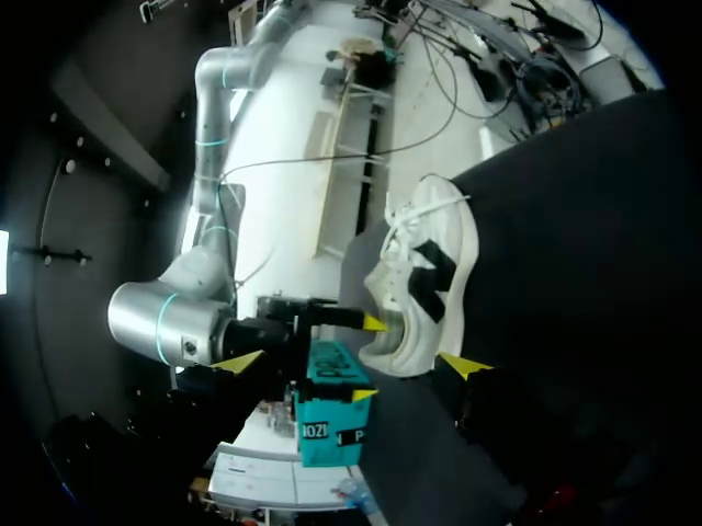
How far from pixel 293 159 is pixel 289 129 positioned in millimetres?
588

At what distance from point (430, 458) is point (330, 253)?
3015mm

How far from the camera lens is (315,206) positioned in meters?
3.252

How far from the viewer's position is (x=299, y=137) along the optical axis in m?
3.225

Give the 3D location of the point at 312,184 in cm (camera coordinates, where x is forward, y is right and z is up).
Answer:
(325.5, -59.2, 125.2)

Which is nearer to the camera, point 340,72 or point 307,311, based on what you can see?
point 307,311

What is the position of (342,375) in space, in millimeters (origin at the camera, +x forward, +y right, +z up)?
(551, -23, -273)

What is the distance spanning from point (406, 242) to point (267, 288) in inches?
119.34

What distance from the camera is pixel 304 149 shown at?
3.243 meters

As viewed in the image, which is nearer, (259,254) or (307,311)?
(307,311)

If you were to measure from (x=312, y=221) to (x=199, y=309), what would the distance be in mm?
3115

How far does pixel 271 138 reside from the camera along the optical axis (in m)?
3.110

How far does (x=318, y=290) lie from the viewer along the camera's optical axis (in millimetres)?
3198

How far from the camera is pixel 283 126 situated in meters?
3.153

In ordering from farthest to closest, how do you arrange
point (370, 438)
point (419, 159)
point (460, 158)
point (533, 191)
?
point (419, 159) > point (460, 158) > point (370, 438) > point (533, 191)

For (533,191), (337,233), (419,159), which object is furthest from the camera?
(337,233)

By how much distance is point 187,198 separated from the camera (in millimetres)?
2465

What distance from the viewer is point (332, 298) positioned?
3242 mm

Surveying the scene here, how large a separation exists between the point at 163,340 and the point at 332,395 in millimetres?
222

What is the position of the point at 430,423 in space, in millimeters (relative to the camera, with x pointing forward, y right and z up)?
(280, 119, -235)

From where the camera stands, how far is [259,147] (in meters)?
3.065

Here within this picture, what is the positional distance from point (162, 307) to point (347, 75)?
454.5cm

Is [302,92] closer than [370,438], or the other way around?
[370,438]
